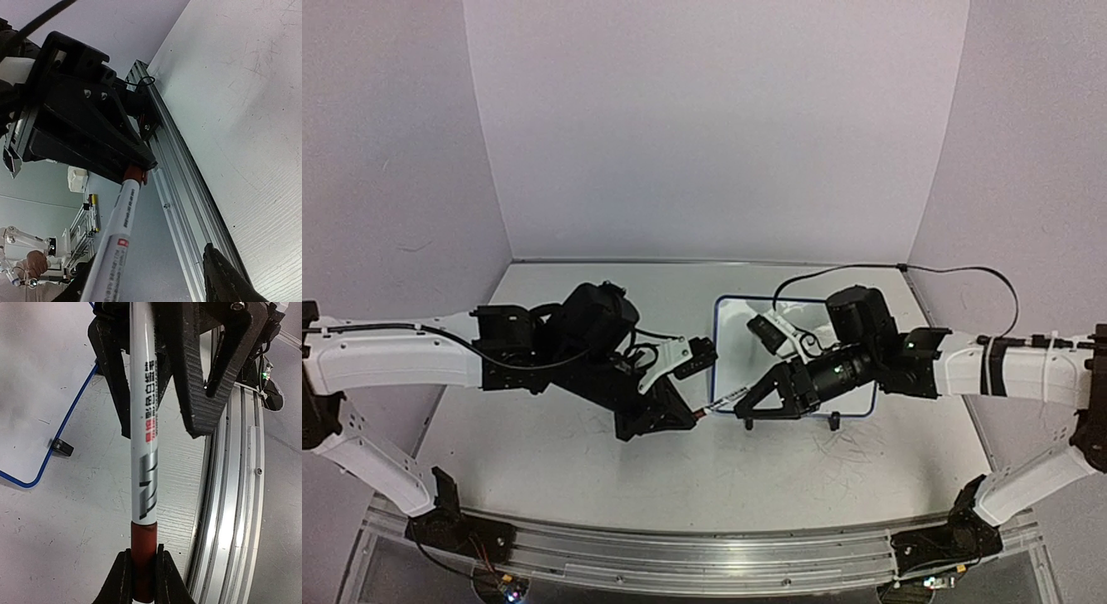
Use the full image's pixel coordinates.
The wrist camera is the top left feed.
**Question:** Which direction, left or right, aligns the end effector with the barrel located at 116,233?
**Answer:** Looks like left.

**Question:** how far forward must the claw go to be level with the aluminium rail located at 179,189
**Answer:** About 25.1 cm, forward only.

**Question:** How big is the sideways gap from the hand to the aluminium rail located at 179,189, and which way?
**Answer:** Maybe 4.1 cm to the right.

